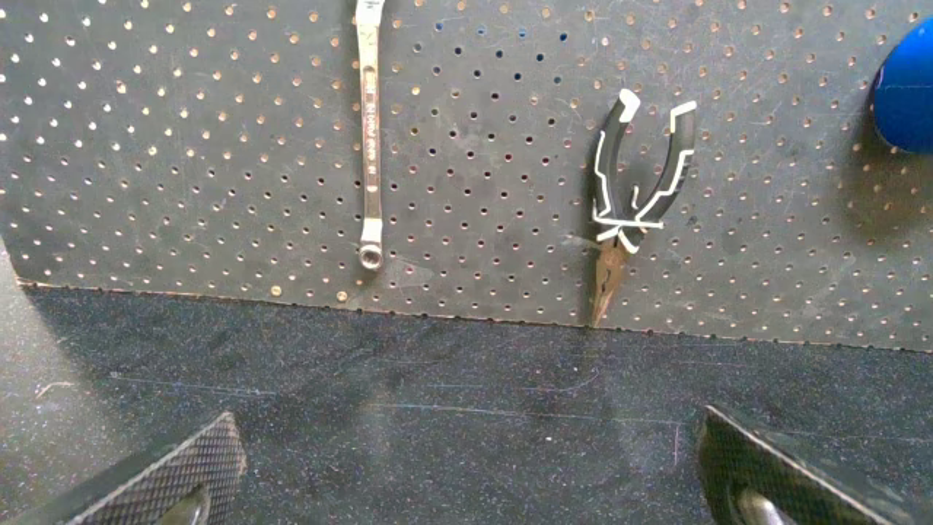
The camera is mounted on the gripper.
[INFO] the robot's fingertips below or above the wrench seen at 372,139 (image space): below
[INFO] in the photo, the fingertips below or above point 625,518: above
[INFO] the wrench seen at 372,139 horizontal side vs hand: left
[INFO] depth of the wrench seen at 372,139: 0.311 m
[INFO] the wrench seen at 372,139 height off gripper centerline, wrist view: 0.008 m up
